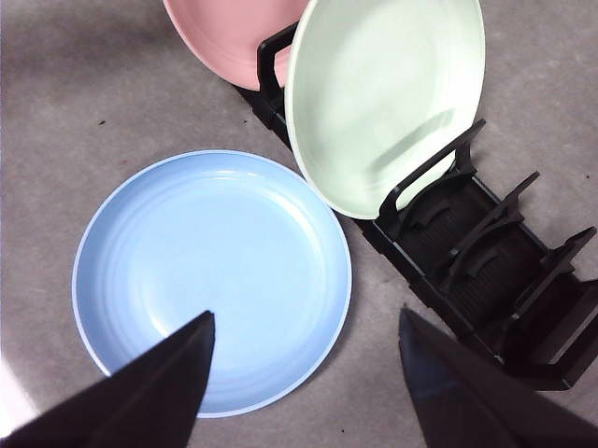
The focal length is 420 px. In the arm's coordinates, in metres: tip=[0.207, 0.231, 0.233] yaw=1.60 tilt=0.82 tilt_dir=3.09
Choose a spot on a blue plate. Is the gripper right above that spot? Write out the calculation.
Blue plate: at (222, 232)
Spot straight below the gripper: (280, 380)
Gap right in the image ~ -0.051 m
Gap up in the image ~ 0.112 m
Image right, in the arm's axes = (cos(yaw), sin(yaw)) = (cos(1.60), sin(1.60)) = (-0.029, 1.000)
Image up, in the arm's axes = (-sin(yaw), cos(yaw)) = (-1.000, -0.029)
Move = gap right * image right + gap up * image up = -0.051 * (-0.029, 1.000) + 0.112 * (-1.000, -0.029) = (-0.111, -0.054) m
Goal = tip + move = (0.207, 0.231) + (-0.111, -0.054) = (0.096, 0.177) m
Distance to move = sqrt((-0.111)**2 + (-0.054)**2) = 0.123 m
Lined up (within 0.02 m)? 0.123 >= 0.02, so no
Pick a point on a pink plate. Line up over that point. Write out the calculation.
Pink plate: at (222, 32)
Spot straight below the gripper: (280, 380)
Gap right in the image ~ -0.059 m
Gap up in the image ~ 0.263 m
Image right, in the arm's axes = (cos(yaw), sin(yaw)) = (cos(1.60), sin(1.60)) = (-0.029, 1.000)
Image up, in the arm's axes = (-sin(yaw), cos(yaw)) = (-1.000, -0.029)
Move = gap right * image right + gap up * image up = -0.059 * (-0.029, 1.000) + 0.263 * (-1.000, -0.029) = (-0.261, -0.067) m
Goal = tip + move = (0.207, 0.231) + (-0.261, -0.067) = (-0.054, 0.164) m
Distance to move = sqrt((-0.261)**2 + (-0.067)**2) = 0.269 m
Lined up to begin with (within 0.02 m)? 0.269 >= 0.02, so no
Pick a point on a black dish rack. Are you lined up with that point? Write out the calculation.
Black dish rack: at (507, 293)
Spot straight below the gripper: (280, 380)
Gap right in the image ~ 0.188 m
Gap up in the image ~ 0.073 m
Image right, in the arm's axes = (cos(yaw), sin(yaw)) = (cos(1.60), sin(1.60)) = (-0.029, 1.000)
Image up, in the arm's axes = (-sin(yaw), cos(yaw)) = (-1.000, -0.029)
Move = gap right * image right + gap up * image up = 0.188 * (-0.029, 1.000) + 0.073 * (-1.000, -0.029) = (-0.078, 0.186) m
Goal = tip + move = (0.207, 0.231) + (-0.078, 0.186) = (0.129, 0.417) m
Distance to move = sqrt((-0.078)**2 + 0.186**2) = 0.202 m
Lined up (within 0.02 m)? 0.202 >= 0.02, so no
